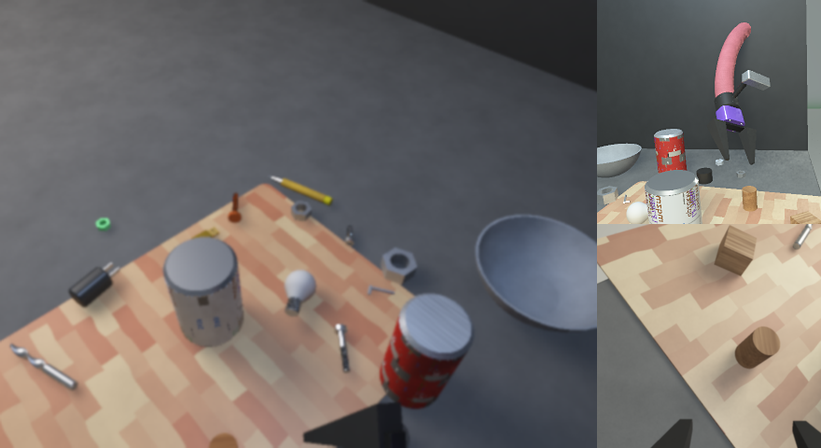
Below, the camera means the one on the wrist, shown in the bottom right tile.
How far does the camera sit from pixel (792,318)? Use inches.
11.5 in.
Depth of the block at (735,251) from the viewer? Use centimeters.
The block at (735,251) sits about 26.4 cm away.
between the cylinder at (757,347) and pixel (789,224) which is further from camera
The more distant is pixel (789,224).
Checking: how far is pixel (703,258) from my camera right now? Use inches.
It's about 11.2 in away.
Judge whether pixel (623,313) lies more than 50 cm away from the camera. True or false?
false
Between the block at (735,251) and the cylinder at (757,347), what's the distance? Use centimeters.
Close to 10.6 cm.
